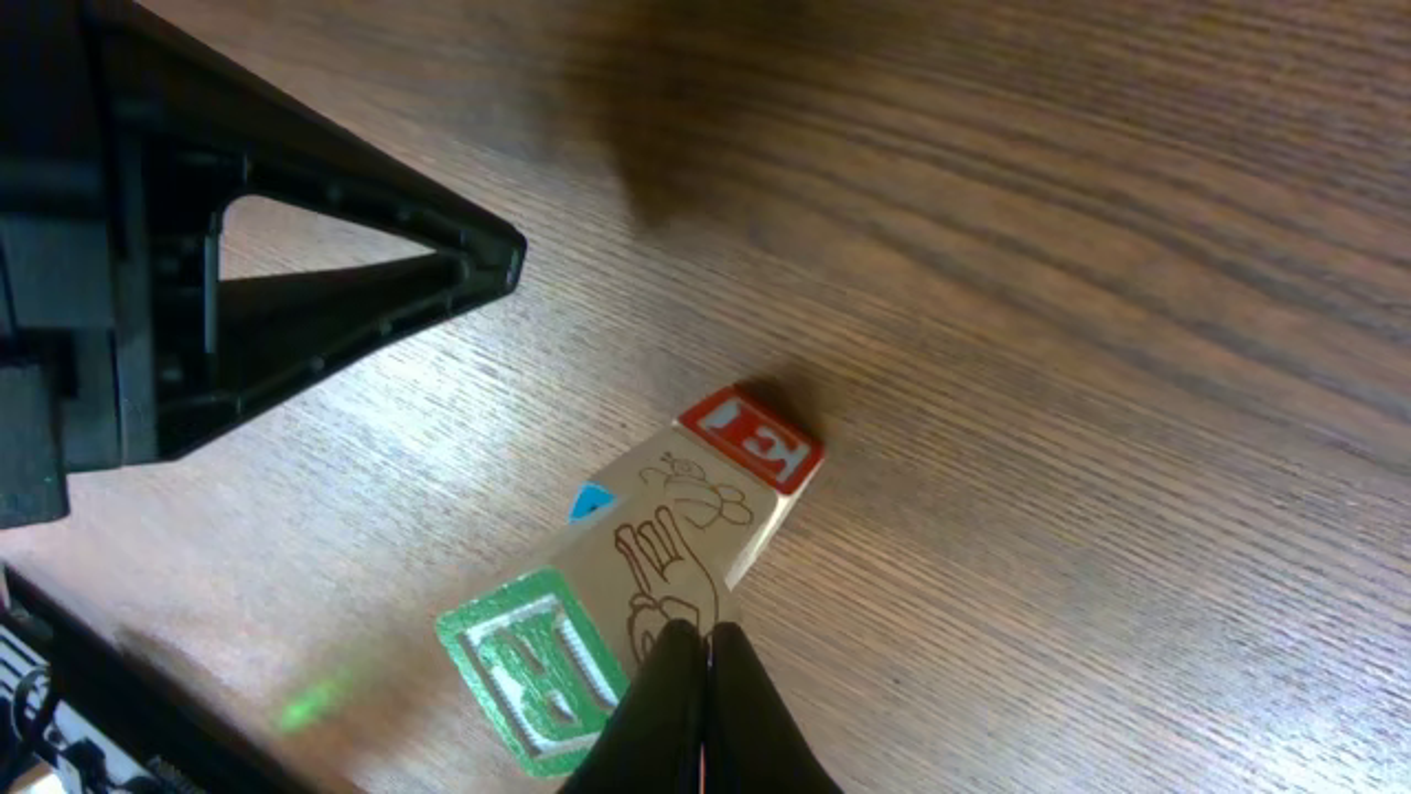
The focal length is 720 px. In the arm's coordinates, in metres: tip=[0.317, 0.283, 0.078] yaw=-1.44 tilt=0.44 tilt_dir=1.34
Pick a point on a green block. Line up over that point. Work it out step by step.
Green block: pixel (541, 671)
Where the gripper would land: (849, 449)
Error right in the picture ≈ -0.024 m
Error up in the picture ≈ -0.009 m
Picture right, in the arm's axes = (cos(yaw), sin(yaw)) = (cos(-1.44), sin(-1.44)) = (0.130, -0.991)
Picture up, in the arm's axes = (-sin(yaw), cos(yaw)) = (0.991, 0.130)
Move = error right × picture right + error up × picture up = -0.024 × (0.130, -0.991) + (-0.009) × (0.991, 0.130) = (-0.012, 0.023) m
Goal = tip + move = (0.317, 0.283) + (-0.012, 0.023) = (0.305, 0.306) m
Length of the move = √((-0.012)² + 0.023²) = 0.026 m
Lined up before moving (within 0.02 m)? 0.026 ≥ 0.02, so no
